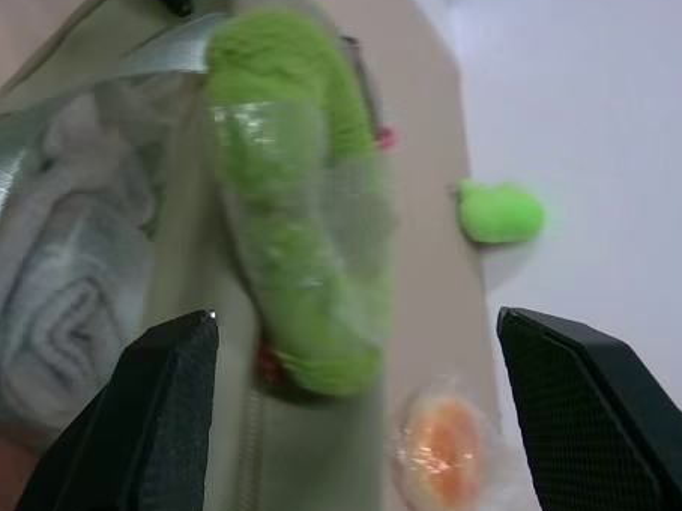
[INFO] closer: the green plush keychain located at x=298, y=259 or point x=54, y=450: point x=54, y=450
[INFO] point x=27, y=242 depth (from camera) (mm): 154
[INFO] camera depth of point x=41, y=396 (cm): 15.0
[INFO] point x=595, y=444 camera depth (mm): 72
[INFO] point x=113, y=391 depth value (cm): 7.0
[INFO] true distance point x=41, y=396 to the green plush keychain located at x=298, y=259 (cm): 8.2
